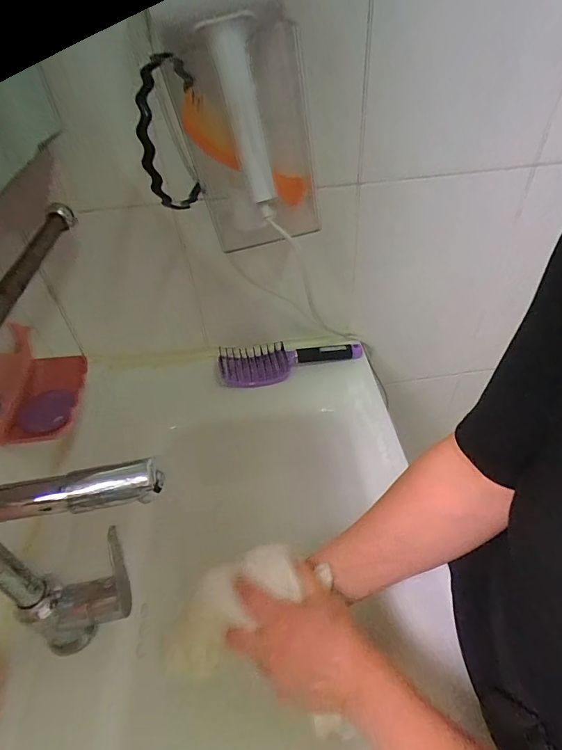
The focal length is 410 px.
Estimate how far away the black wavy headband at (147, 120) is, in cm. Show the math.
Edges: (160, 53), (173, 210)
Real span parallel to the image plane: about 14.9 cm
Span in the image = sqrt((173 - 160)^2 + (210 - 53)^2) = 158 px
Distance = focal length * real span / span in the image = 410 * 14.9 / 158 = 38.7 cm
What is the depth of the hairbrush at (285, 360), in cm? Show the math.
Edges: (217, 370), (363, 355)
Real span parallel to the image plane: about 24.6 cm
Span in the image = sqrt((363 - 217)^2 + (370 - 355)^2) = 147 px
Distance = focal length * real span / span in the image = 410 * 24.6 / 147 = 68.6 cm
